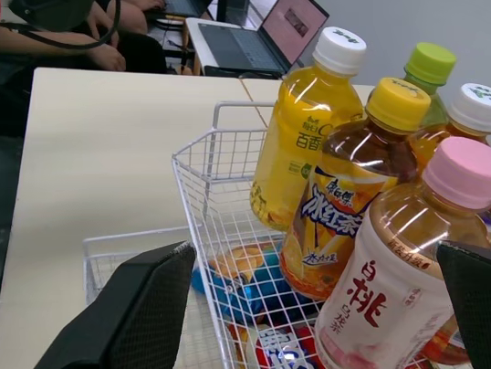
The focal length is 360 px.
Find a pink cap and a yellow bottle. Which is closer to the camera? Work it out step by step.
Pink cap: at (466, 172), depth ≈ 15.1 cm
Yellow bottle: at (318, 99), depth ≈ 24.6 cm
Comparison: 15.1 < 24.6
Closer to the camera: pink cap
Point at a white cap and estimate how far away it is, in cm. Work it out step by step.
Position in the image: (340, 50)
Endpoints: (318, 43), (362, 59)
Apparent size = sqrt((362 - 318)^2 + (59 - 43)^2) = 47 px
Physical size ≈ 3.1 cm
Depth = focal length * physical size / apparent size = 360 * 3.1 / 47 = 23.7 cm
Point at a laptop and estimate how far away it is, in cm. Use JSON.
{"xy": [269, 48], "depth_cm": 135.2}
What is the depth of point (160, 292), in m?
0.076
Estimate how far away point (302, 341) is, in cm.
30.2
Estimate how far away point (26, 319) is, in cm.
35.8
